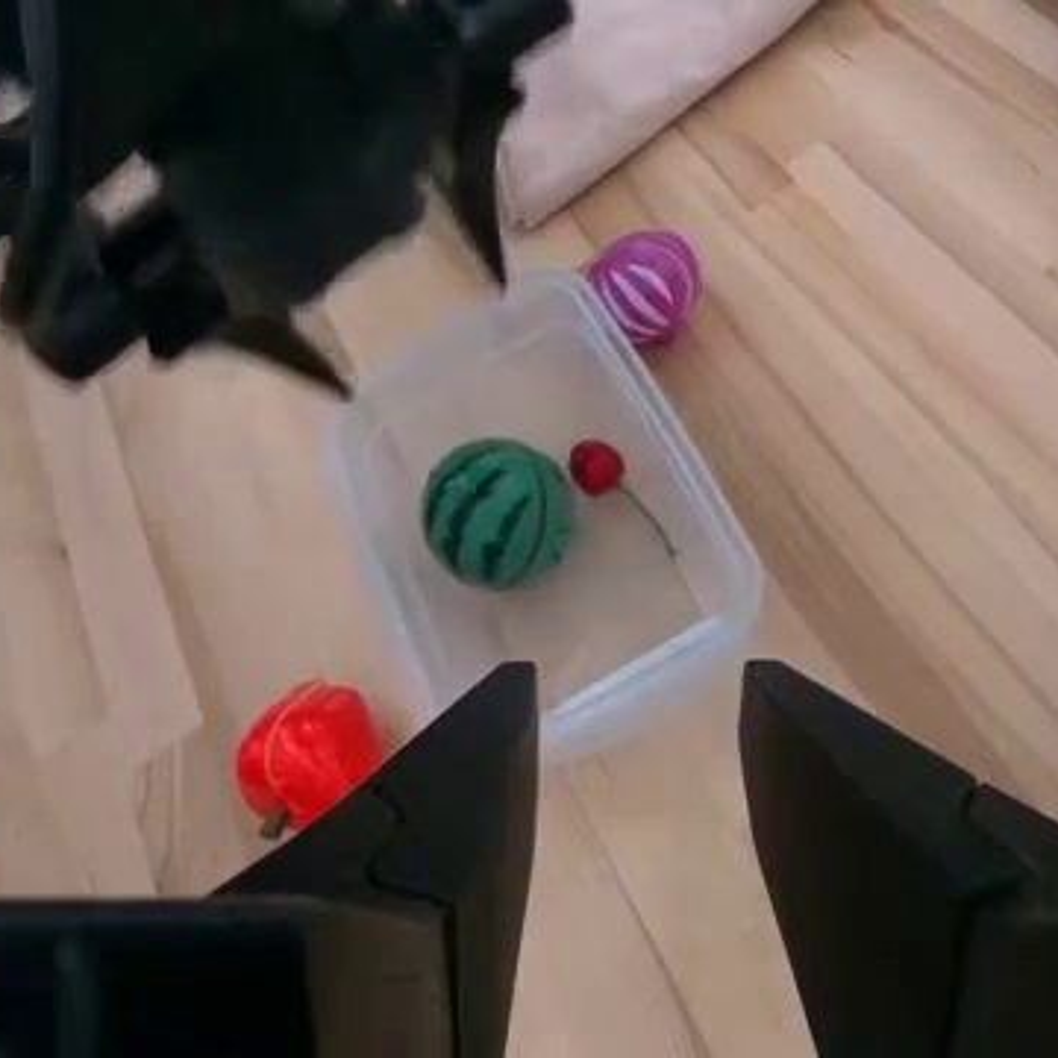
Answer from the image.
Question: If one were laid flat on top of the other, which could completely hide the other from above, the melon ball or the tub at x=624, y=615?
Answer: the tub

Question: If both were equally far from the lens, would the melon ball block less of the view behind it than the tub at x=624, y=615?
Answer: yes

